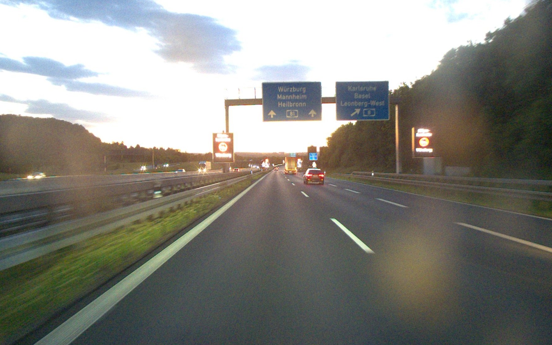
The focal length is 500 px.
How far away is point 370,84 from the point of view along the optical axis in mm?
46438

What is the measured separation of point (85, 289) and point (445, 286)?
4737 millimetres

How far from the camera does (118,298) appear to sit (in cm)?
593

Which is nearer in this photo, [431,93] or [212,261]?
[212,261]

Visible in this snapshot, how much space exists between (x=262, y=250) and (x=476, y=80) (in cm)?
3857

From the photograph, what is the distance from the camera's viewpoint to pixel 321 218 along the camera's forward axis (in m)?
15.7

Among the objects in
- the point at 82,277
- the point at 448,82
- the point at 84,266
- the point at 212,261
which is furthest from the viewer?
the point at 448,82

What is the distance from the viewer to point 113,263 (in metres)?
8.31

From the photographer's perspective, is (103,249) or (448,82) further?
(448,82)

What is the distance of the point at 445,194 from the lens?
29755mm

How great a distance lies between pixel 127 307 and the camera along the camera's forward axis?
566 cm

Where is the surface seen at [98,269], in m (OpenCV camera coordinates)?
(-2.69, 1.41, 7.70)

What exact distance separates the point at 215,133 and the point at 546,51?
83.1 feet

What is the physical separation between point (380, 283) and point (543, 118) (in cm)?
2518

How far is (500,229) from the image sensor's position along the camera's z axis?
13242mm

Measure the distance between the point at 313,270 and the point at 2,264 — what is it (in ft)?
13.7

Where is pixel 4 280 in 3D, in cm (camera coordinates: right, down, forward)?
(-320, 121, 602)

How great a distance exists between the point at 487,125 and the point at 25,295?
34.5 metres

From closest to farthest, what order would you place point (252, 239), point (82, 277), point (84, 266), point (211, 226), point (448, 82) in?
point (82, 277), point (84, 266), point (252, 239), point (211, 226), point (448, 82)

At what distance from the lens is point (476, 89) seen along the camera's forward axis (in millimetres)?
42853

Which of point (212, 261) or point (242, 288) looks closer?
point (242, 288)

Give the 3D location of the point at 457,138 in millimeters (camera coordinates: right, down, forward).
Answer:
(16179, -2901, 44481)

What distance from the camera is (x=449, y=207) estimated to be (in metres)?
20.3
